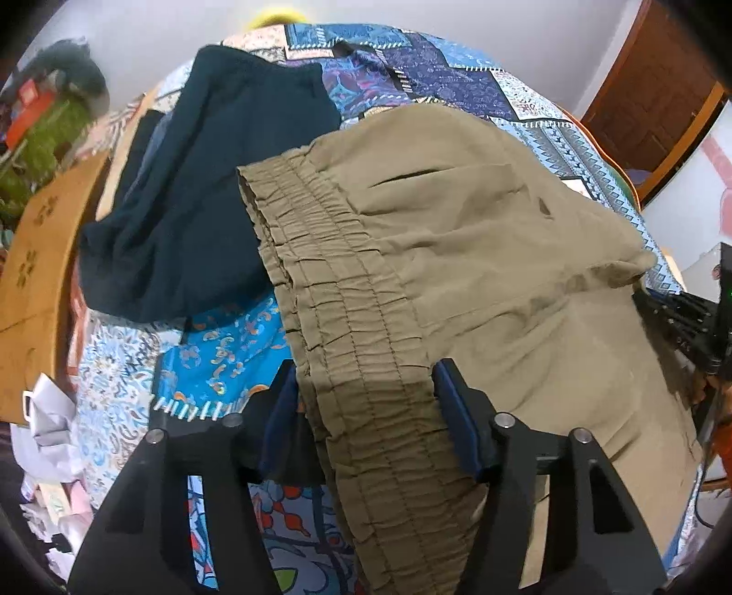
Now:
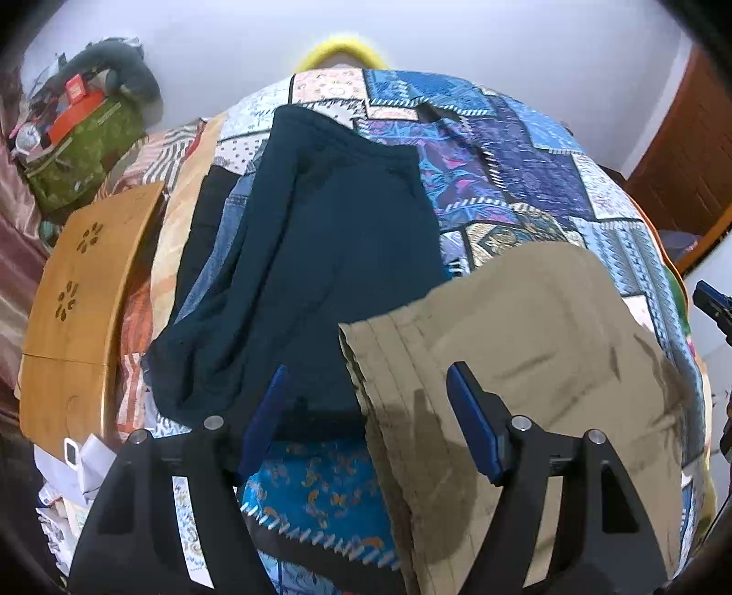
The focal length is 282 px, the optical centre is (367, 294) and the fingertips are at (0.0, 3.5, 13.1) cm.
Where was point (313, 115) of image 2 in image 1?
[229, 49]
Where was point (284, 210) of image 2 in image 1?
[198, 117]
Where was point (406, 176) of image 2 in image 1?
[310, 86]
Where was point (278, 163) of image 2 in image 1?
[194, 85]
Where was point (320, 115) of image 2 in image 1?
[235, 49]
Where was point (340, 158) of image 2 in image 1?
[250, 78]
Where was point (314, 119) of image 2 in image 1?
[228, 51]
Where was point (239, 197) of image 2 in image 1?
[165, 122]
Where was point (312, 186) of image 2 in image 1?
[224, 101]
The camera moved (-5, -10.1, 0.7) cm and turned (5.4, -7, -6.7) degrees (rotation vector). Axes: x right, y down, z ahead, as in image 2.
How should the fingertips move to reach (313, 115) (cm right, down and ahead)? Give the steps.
Match in image 1: (229, 49)
Lens distortion: too large to triangulate
Depth ≈ 24.0 cm
Right of the camera ≈ -5.5 cm
Down from the camera ≈ -18.2 cm
Offset = (right, down, depth) - fingertips = (-5.5, -18.2, 24.0) - (0.0, 3.5, 13.1) = (-5.5, -21.7, 10.9) cm
Is that point where the fingertips would close? no
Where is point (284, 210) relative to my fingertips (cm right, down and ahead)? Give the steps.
Match in image 1: (198, 117)
Lens distortion: too large to triangulate
Depth ≈ 23.0 cm
Right of the camera ≈ -7.2 cm
Down from the camera ≈ -7.3 cm
Offset = (right, down, depth) - fingertips = (-7.2, -7.3, 23.0) - (0.0, 3.5, 13.1) = (-7.2, -10.8, 9.9) cm
Is that point where the fingertips would close? no
